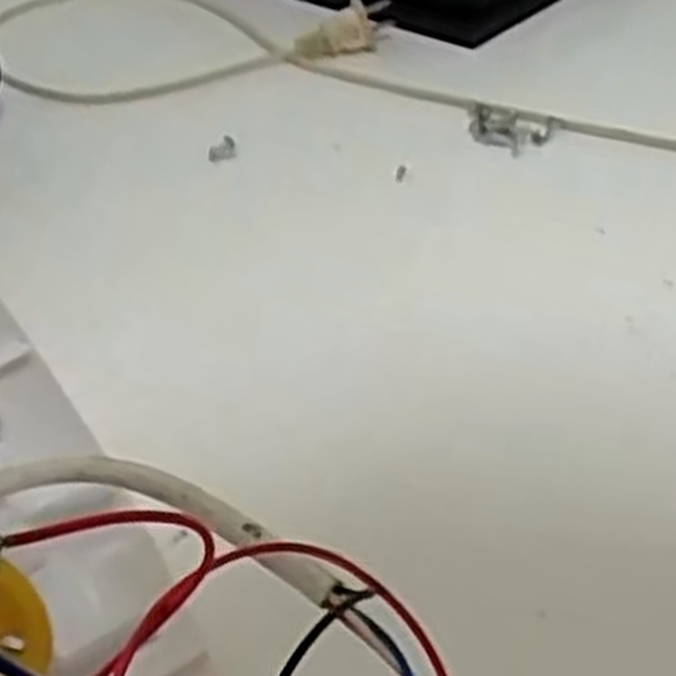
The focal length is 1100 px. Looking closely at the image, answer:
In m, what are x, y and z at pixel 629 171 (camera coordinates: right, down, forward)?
(0.127, -0.073, 0.469)

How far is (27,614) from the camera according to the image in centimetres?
15.6

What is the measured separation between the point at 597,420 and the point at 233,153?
0.24 m

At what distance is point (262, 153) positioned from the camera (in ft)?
1.73

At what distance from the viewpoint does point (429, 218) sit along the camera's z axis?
1.524 ft

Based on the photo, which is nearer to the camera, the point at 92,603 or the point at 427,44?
the point at 92,603

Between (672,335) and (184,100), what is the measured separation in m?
0.31

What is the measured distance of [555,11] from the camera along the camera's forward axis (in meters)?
0.63

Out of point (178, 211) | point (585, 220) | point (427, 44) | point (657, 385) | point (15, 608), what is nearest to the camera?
point (15, 608)

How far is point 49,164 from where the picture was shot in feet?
1.86

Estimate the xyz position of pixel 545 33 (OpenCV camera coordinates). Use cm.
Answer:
(12.4, -18.2, 63.9)

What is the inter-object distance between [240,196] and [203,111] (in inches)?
3.23

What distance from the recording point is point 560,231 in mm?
446

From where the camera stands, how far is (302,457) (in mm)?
401

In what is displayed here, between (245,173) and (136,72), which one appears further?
(136,72)

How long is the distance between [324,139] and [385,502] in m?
0.21

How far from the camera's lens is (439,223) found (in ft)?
1.53

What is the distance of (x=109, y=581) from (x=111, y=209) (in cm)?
26.5

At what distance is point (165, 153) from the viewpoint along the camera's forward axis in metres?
0.55

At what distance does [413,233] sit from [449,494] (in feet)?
0.40

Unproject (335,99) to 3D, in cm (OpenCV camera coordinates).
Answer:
(-0.2, -12.3, 56.0)

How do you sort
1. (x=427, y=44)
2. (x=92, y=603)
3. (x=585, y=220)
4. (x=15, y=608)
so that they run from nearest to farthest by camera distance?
(x=15, y=608)
(x=92, y=603)
(x=585, y=220)
(x=427, y=44)

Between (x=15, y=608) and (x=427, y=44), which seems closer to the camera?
(x=15, y=608)
